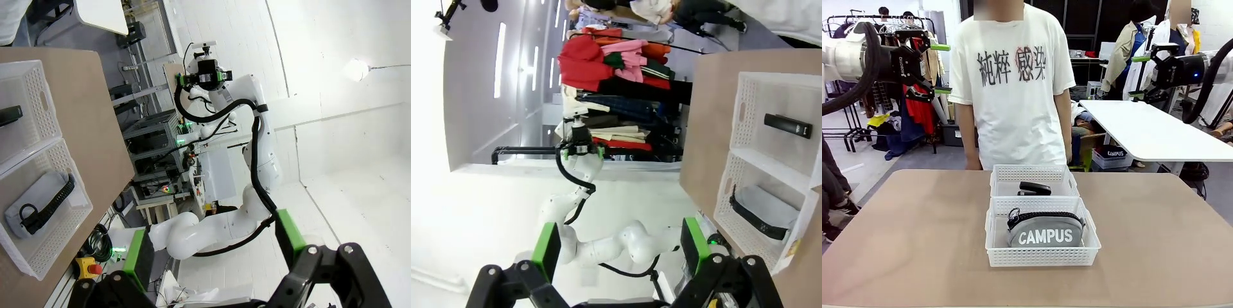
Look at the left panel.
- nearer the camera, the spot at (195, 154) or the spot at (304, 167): the spot at (195, 154)
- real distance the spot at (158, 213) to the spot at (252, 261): 1.5 m
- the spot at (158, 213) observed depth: 3.2 m
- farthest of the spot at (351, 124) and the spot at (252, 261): the spot at (351, 124)
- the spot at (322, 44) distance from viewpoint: 3.1 m
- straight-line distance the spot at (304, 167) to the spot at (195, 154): 2.3 m
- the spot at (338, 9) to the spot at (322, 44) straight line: 0.7 m
